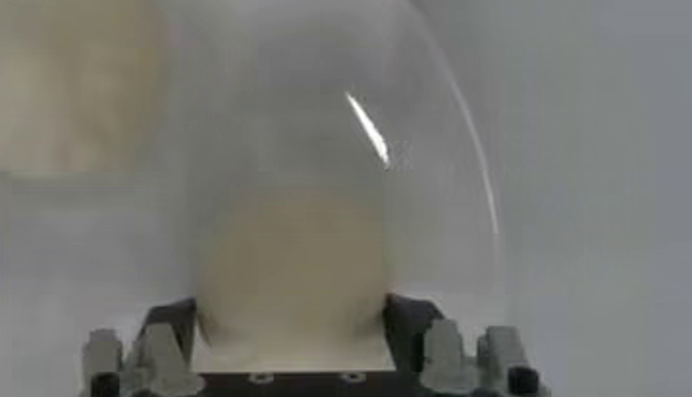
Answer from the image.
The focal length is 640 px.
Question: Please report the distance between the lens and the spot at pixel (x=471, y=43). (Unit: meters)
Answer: 0.27 m

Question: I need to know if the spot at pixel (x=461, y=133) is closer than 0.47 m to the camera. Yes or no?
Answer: yes

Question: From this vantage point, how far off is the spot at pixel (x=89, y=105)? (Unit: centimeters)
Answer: 21 cm

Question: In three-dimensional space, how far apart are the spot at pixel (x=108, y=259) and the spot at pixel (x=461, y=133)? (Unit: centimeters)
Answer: 14 cm

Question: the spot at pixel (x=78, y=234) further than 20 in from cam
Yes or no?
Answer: no

